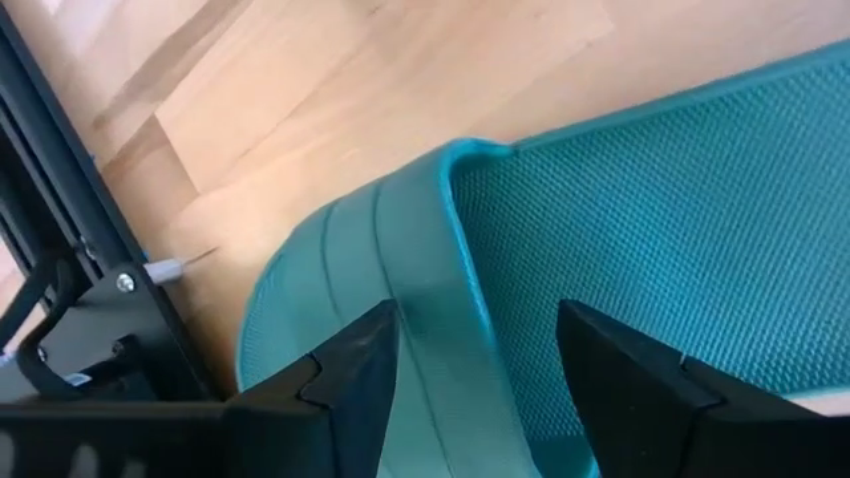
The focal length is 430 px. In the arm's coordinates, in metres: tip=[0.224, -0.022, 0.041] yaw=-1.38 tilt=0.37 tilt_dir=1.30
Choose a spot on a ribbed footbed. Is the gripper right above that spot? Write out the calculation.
Ribbed footbed: at (691, 214)
Spot straight below the gripper: (468, 317)
Offset right in the picture ≈ 0.055 m
Offset up in the picture ≈ 0.025 m
Picture right, in the arm's axes = (cos(yaw), sin(yaw)) = (cos(-1.38), sin(-1.38)) = (0.190, -0.982)
Picture up, in the arm's axes = (-sin(yaw), cos(yaw)) = (0.982, 0.190)
Move = offset right * picture right + offset up * picture up = 0.055 * (0.190, -0.982) + 0.025 * (0.982, 0.190) = (0.035, -0.049) m
Goal = tip + move = (0.224, -0.022) + (0.035, -0.049) = (0.259, -0.071) m
Distance to move = sqrt(0.035^2 + (-0.049)^2) = 0.060 m
Lined up (within 0.02 m)? 0.060 >= 0.02, so no
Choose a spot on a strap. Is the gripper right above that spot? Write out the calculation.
Strap: at (425, 347)
Spot straight below the gripper: (468, 317)
Offset right in the picture ≈ -0.008 m
Offset up in the picture ≈ -0.006 m
Picture right, in the arm's axes = (cos(yaw), sin(yaw)) = (cos(-1.38), sin(-1.38)) = (0.190, -0.982)
Picture up, in the arm's axes = (-sin(yaw), cos(yaw)) = (0.982, 0.190)
Move = offset right * picture right + offset up * picture up = -0.008 * (0.190, -0.982) + (-0.006) * (0.982, 0.190) = (-0.007, 0.007) m
Goal = tip + move = (0.224, -0.022) + (-0.007, 0.007) = (0.217, -0.015) m
Distance to move = sqrt((-0.007)^2 + 0.007^2) = 0.010 m
Lined up (within 0.02 m)? 0.010 < 0.02, so yes
